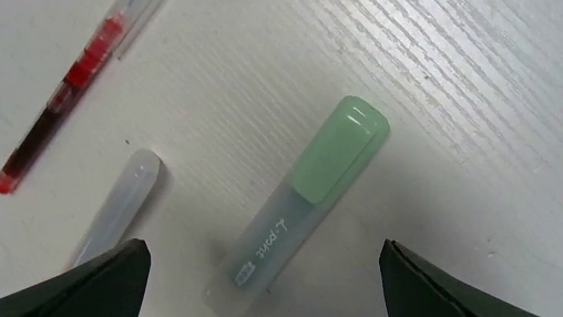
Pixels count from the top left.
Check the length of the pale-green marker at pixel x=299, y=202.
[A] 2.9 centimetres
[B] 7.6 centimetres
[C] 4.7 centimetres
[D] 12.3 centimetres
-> D
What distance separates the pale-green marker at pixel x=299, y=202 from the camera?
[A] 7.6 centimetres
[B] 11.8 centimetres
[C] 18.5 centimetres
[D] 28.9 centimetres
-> C
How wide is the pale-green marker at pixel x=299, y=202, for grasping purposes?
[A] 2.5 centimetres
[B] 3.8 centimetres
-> A
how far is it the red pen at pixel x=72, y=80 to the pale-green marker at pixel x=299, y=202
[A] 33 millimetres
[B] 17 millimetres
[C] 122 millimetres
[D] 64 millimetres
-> C
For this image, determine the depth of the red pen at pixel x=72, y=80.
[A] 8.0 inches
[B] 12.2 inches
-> A
